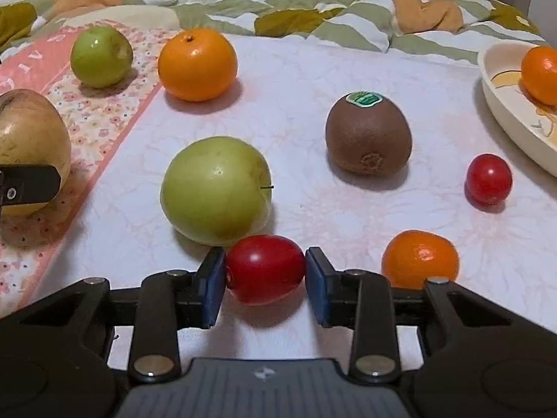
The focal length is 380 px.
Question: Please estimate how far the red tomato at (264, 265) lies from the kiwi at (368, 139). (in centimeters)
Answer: about 10.7 cm

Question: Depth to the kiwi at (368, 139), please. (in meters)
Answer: about 0.205 m

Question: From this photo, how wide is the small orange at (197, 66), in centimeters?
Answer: about 5.8 cm

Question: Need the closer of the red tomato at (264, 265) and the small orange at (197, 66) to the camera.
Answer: the red tomato

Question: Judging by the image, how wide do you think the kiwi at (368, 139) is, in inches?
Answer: about 2.0 in

